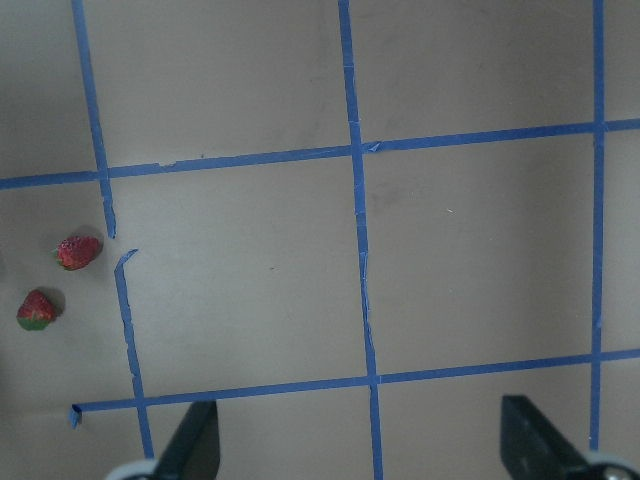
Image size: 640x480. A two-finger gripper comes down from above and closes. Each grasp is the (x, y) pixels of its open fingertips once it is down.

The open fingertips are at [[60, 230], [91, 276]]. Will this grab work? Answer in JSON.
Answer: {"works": true}

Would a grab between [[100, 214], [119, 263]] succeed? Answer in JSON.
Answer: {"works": false, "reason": "misses"}

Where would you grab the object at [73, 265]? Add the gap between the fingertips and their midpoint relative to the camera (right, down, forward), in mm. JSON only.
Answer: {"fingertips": [[69, 226], [92, 274]], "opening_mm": 51, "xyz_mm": [-233, 9, 450]}

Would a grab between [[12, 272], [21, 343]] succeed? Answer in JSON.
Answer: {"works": false, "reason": "slips"}

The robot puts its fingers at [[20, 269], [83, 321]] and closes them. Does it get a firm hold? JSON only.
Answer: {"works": false, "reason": "slips"}

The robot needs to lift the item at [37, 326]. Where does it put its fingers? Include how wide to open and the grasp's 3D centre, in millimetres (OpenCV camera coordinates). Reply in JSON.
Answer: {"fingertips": [[37, 272], [44, 344]], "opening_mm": 74, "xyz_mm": [-278, 67, 459]}

